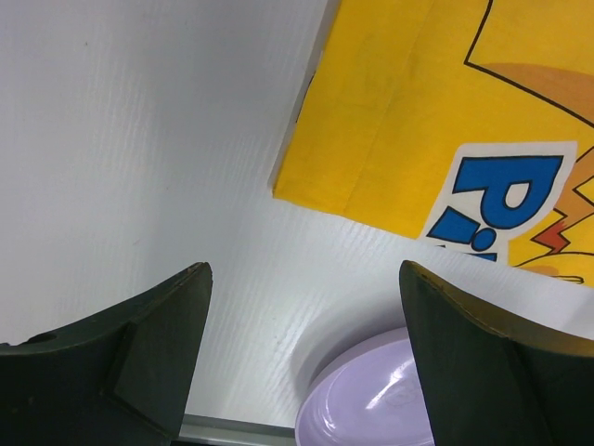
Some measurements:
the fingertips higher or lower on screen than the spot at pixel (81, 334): higher
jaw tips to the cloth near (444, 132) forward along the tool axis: 8.6 cm
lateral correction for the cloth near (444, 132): right
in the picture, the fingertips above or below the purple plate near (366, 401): above
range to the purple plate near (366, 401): 31.1 cm
